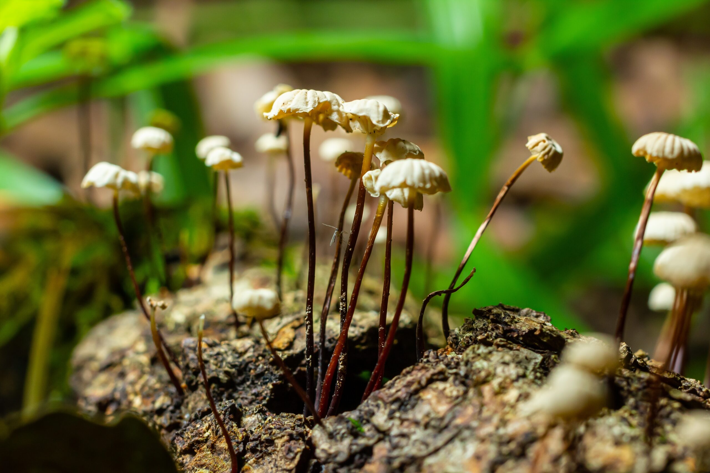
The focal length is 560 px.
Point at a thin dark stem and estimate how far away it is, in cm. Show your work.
Location: (332, 286)
Edges: (315, 403), (354, 177)
Span in the image = √((354 − 315)² + (403 − 177)²) = 229 px
Physical span ≈ 3.3 cm
Distance from the camera = focal length × physical span / span in the image = 560 × 3.3 / 229 = 8.1 cm
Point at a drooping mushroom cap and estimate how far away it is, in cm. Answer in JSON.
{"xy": [311, 108], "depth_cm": 7.0}
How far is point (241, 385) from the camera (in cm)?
8.2
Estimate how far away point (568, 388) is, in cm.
4.9
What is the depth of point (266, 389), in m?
0.081
